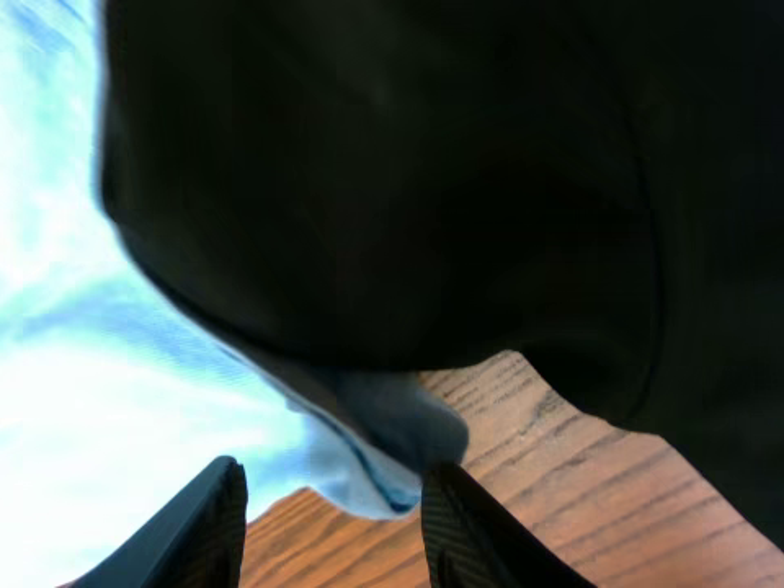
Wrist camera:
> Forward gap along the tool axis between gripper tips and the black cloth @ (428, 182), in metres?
0.040 m
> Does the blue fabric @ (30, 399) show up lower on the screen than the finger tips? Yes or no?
No
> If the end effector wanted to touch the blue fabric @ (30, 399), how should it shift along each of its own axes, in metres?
Left 0.098 m; down 0.031 m; forward 0.068 m
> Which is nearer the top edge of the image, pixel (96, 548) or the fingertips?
The fingertips
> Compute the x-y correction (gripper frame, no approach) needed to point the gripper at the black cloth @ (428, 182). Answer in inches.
Right 0.8 in; up 1.8 in
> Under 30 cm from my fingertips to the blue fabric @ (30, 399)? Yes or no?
Yes
